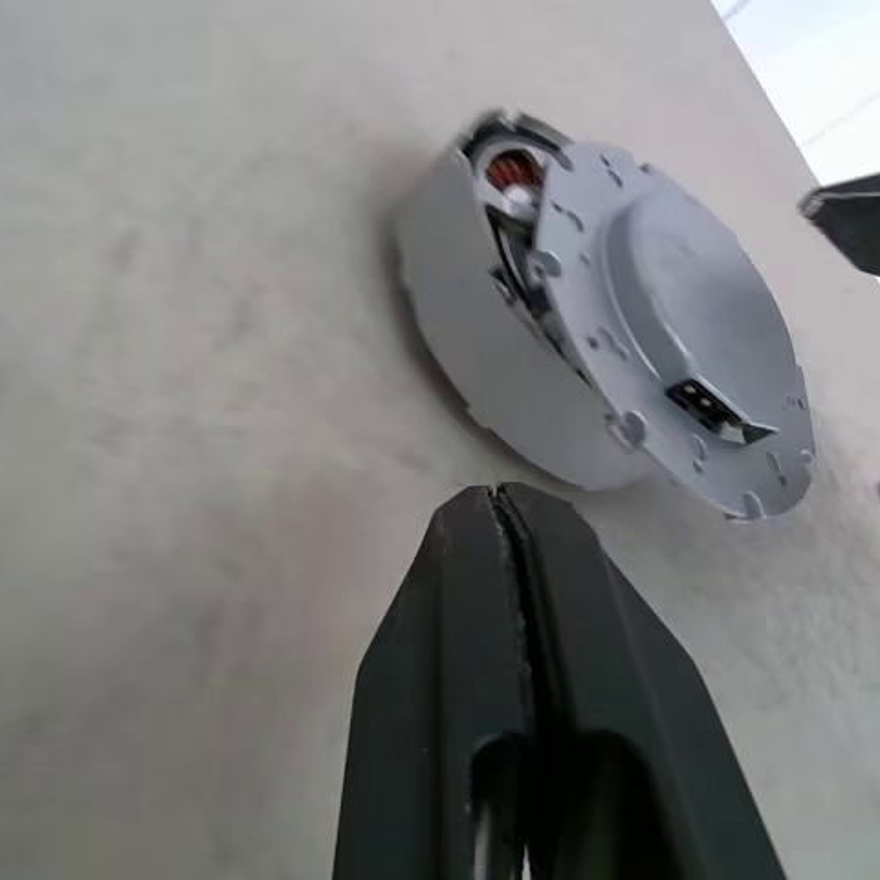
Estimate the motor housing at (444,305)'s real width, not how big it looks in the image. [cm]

11.9 cm.

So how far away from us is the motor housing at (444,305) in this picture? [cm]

16.7 cm.

